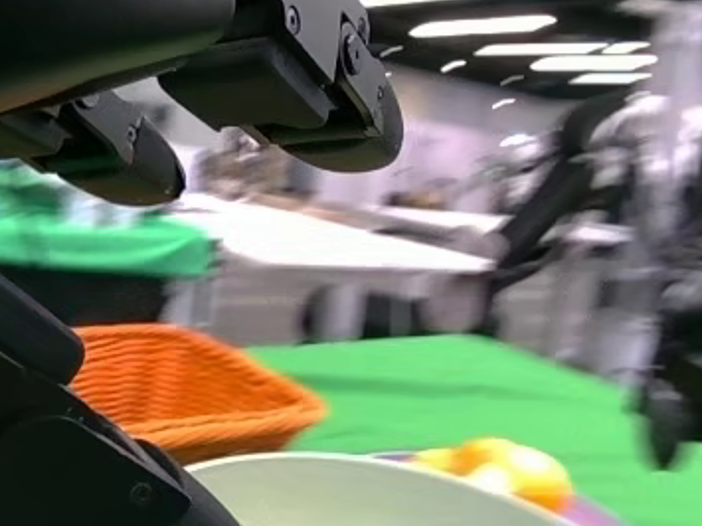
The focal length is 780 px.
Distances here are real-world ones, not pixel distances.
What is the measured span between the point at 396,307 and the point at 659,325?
1.647 meters

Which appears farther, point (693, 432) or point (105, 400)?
point (105, 400)

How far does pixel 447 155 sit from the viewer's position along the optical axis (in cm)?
592.7

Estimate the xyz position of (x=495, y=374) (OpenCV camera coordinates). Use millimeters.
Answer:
(156, 123, 886)

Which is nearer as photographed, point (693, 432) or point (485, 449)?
point (693, 432)

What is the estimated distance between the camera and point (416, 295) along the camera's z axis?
205.1 centimetres

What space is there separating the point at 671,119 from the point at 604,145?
54.2cm

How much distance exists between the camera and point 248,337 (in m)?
3.136

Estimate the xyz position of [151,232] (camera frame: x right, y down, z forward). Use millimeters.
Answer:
(-286, -44, 1088)

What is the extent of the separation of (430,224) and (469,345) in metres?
1.684

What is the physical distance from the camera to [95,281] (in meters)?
1.026

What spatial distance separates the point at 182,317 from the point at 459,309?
1.052 m

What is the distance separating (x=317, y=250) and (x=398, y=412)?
72.8 centimetres

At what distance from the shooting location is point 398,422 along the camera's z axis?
0.694 meters

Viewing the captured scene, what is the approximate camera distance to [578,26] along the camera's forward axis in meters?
5.832

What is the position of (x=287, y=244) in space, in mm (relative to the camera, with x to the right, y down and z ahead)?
(-116, -34, 1401)

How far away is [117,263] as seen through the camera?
1037 mm

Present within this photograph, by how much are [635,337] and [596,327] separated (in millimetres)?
227

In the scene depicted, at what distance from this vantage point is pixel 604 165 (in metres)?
2.242

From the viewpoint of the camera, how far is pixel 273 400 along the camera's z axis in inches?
19.15
